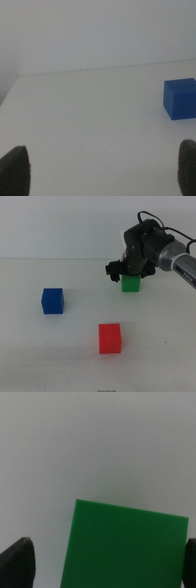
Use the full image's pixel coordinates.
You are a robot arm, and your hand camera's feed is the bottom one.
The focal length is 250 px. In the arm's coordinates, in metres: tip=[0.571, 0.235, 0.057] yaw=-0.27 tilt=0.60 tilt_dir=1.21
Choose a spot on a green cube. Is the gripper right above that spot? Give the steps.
Green cube: at (123, 544)
Where the gripper would land: (108, 557)
Error right in the image ≈ 0.007 m
Error up in the image ≈ 0.005 m
Image right, in the arm's axes = (cos(yaw), sin(yaw)) = (cos(-0.27), sin(-0.27)) = (0.964, -0.267)
Image up, in the arm's axes = (-sin(yaw), cos(yaw)) = (0.267, 0.964)
Move = error right × image right + error up × image up = 0.007 × (0.964, -0.267) + 0.005 × (0.267, 0.964) = (0.008, 0.003) m
New position = tip + move = (0.571, 0.235) + (0.008, 0.003) = (0.579, 0.238) m
Distance to move = √(0.008² + 0.003²) = 0.009 m
Lined up (within 0.02 m)? 0.009 < 0.02, so yes
